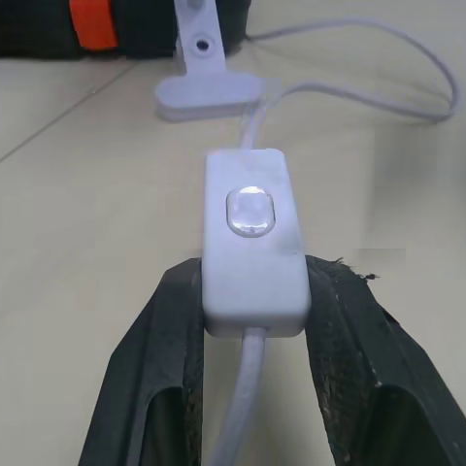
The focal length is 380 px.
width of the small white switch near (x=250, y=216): 1.1 cm.
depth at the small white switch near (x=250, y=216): 9.2 cm.
